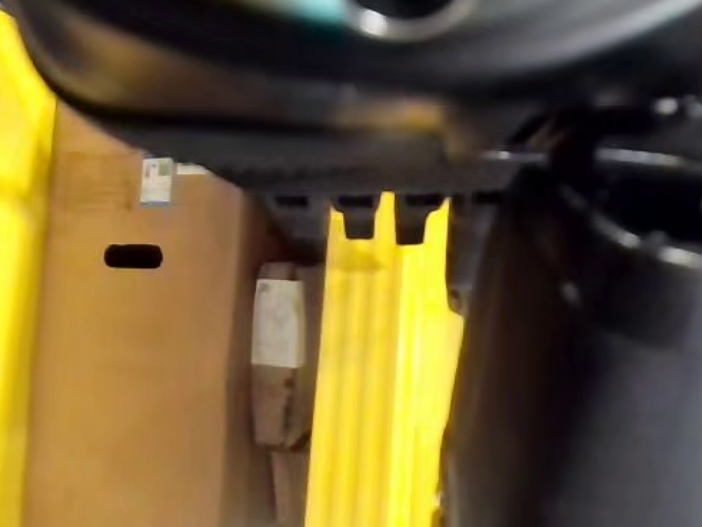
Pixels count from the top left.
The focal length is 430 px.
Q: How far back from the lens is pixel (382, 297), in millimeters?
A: 221 mm
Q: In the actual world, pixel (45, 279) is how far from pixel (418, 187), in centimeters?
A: 65.7 cm
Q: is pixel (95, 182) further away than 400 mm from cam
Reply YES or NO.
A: YES
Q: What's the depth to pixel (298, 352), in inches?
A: 16.7 in
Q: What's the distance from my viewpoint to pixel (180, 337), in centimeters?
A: 47.0 cm
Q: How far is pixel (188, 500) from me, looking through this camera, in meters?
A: 0.439 m
